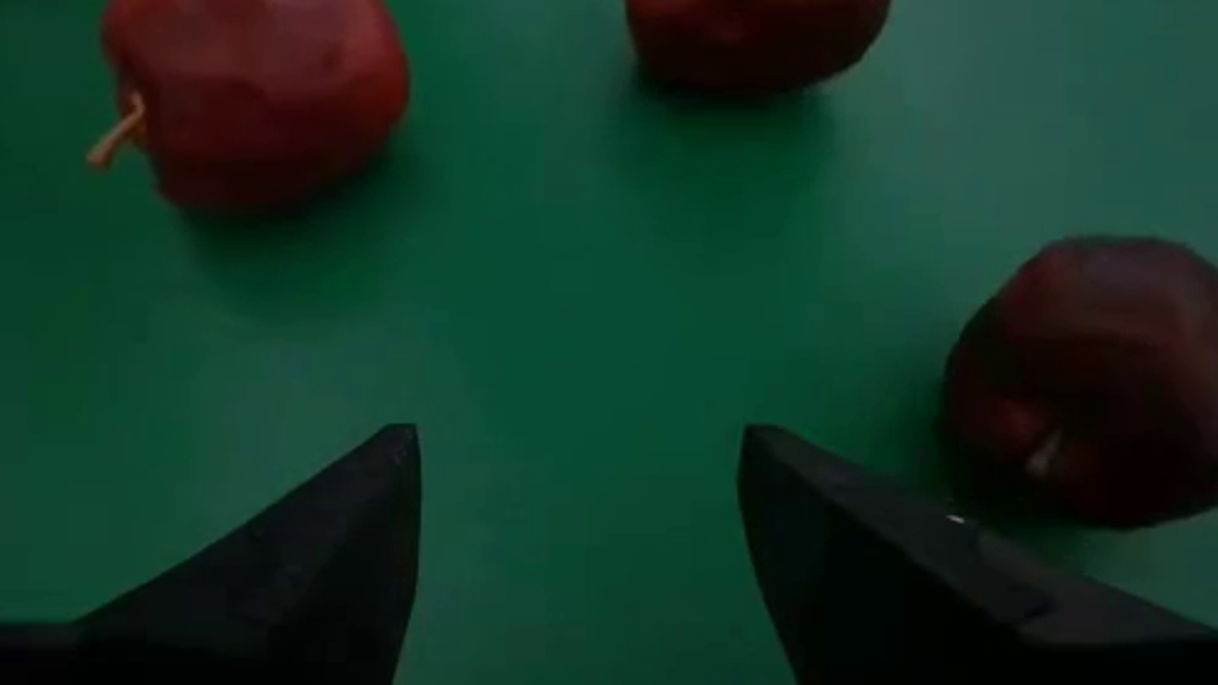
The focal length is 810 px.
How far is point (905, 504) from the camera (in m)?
0.079
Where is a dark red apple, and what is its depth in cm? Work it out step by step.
Location: (1122, 402)
Edge pixels: (1122, 240), (1122, 526)
Apparent size = 526 - 240 = 286 px
True size ~ 6.4 cm
Distance = focal length * true size / apparent size = 810 * 6.4 / 286 = 18.1 cm
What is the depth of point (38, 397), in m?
0.227
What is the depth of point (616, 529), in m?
0.203
